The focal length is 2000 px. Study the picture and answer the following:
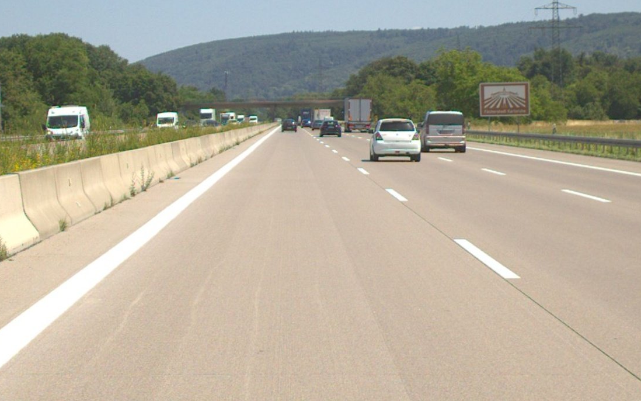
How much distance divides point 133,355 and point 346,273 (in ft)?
22.5

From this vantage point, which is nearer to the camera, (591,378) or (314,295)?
(591,378)

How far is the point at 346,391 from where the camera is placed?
11118 millimetres

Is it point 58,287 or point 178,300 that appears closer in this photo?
point 178,300

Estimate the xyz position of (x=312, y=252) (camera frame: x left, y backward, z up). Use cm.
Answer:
(9, -2233, -57)

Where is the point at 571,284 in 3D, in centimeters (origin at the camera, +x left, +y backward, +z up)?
(-229, -1824, -76)

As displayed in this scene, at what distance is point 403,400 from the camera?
10.8 m

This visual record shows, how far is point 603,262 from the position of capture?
20950mm

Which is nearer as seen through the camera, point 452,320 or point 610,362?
point 610,362

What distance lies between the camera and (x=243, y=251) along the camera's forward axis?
22352 millimetres

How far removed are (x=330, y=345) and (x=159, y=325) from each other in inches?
68.6

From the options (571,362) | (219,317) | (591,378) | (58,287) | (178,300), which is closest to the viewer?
(591,378)

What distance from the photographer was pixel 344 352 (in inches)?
507

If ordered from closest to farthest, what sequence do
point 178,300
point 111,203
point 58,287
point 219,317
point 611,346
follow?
point 611,346
point 219,317
point 178,300
point 58,287
point 111,203

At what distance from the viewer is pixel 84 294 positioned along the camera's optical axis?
55.6 feet

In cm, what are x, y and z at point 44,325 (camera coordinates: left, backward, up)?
(199, -1444, -89)

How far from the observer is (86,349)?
512 inches

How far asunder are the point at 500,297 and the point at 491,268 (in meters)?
3.29

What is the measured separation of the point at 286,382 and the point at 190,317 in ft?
11.6

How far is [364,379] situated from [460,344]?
1.94 m

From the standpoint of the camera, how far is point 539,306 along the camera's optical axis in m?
16.1

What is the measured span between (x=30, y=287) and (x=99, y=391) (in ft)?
22.2

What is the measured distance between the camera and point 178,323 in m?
14.6
